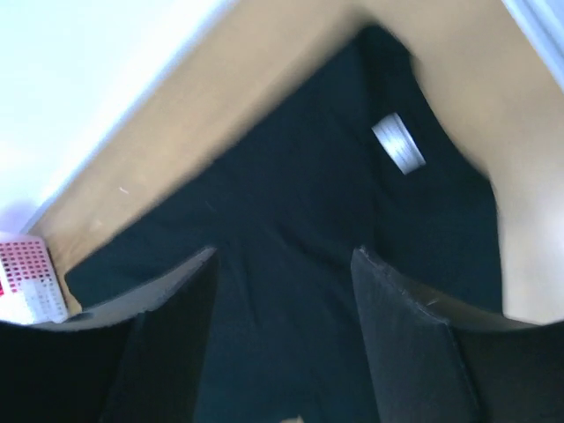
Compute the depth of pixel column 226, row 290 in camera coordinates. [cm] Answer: 45.1 centimeters
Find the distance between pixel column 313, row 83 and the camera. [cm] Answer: 39.4 centimeters
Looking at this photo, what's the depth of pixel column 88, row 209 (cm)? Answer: 65.2 centimeters
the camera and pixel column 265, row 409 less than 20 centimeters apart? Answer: no
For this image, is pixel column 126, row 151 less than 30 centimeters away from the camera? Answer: no
